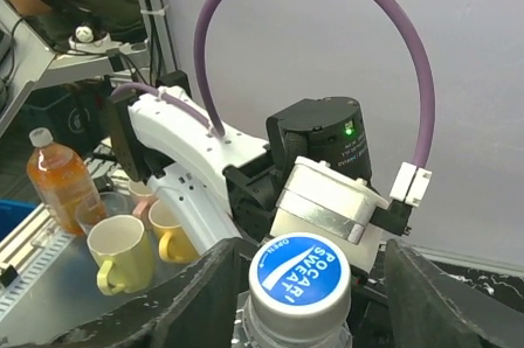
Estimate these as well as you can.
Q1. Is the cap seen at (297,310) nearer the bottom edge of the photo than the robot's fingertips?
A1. yes

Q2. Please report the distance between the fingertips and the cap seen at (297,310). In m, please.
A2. 0.030

